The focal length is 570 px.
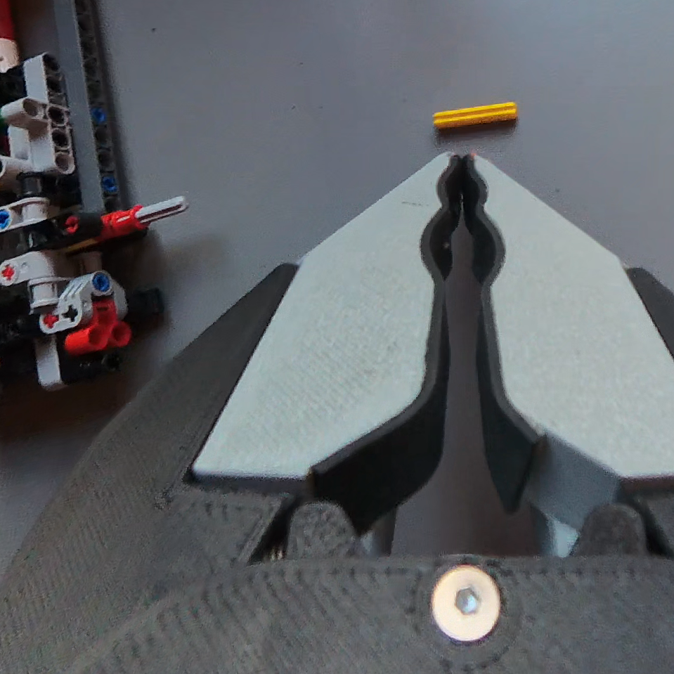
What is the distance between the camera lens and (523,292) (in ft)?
0.284

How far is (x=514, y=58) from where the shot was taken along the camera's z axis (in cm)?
13.9

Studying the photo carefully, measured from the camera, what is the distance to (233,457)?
0.075 metres

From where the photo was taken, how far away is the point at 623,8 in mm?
124

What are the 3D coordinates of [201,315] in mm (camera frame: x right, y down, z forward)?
(-40, -10, 196)

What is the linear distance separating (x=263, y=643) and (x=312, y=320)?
4.3 cm

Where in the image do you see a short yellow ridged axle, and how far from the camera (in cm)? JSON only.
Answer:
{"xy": [474, 114], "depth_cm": 14.3}

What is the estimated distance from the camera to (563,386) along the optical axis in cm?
7.3

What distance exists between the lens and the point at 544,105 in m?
0.137

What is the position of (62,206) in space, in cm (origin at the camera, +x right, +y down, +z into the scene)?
(-8.3, -4.5, 19.8)

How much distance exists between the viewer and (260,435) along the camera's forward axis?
3.00 inches

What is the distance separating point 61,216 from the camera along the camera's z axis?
17.9 centimetres
